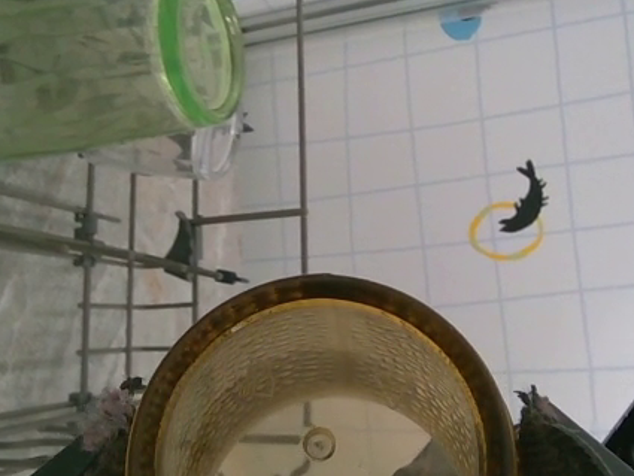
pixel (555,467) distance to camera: 0.080 m
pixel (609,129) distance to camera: 0.638 m
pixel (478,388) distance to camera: 0.088 m
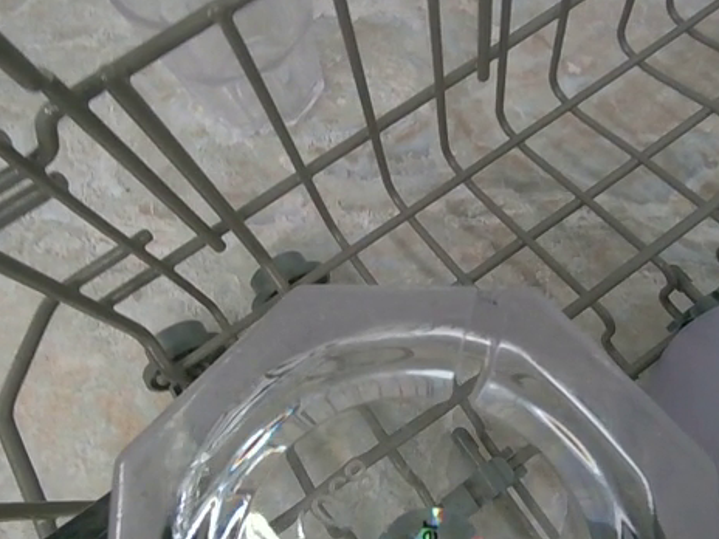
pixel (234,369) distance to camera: 0.082 m
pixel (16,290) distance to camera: 0.307 m
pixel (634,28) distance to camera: 0.310 m
